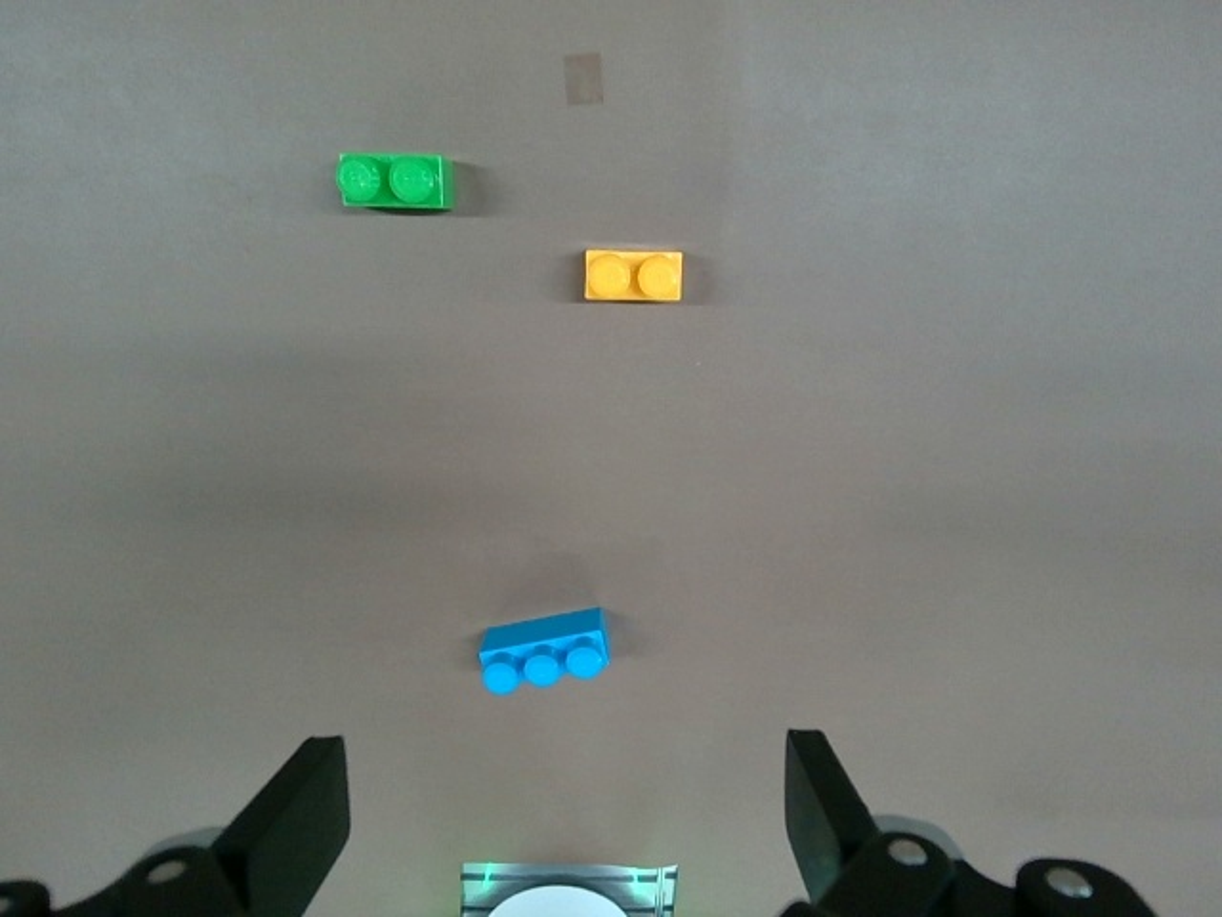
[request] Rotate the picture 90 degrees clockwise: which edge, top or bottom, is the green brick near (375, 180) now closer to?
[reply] top
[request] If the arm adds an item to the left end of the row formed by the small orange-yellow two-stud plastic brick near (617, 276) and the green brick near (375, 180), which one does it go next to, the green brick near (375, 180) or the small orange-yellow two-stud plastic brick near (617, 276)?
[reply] the green brick
